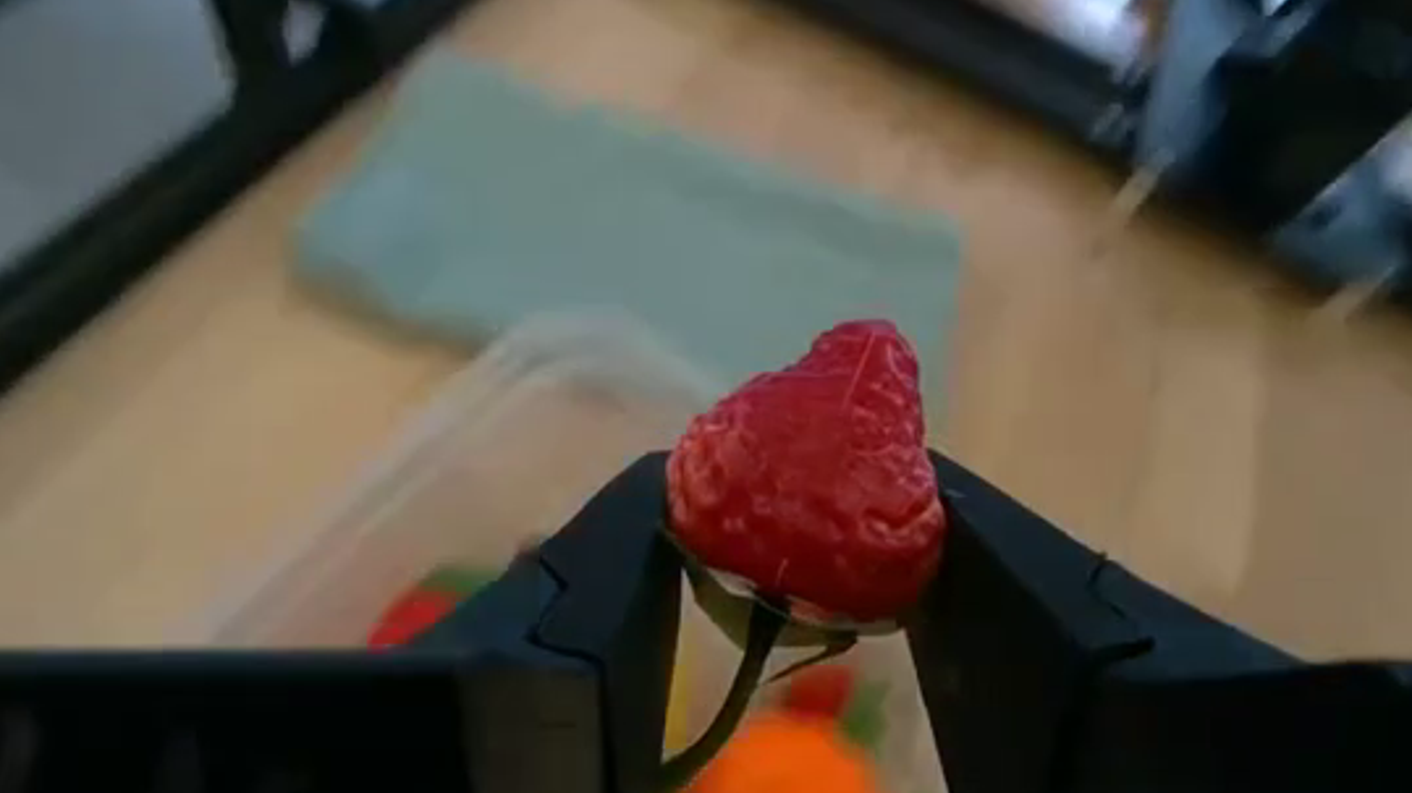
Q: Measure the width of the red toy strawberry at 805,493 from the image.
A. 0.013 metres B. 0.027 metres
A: B
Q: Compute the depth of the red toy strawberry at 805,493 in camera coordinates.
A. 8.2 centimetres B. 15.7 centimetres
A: A
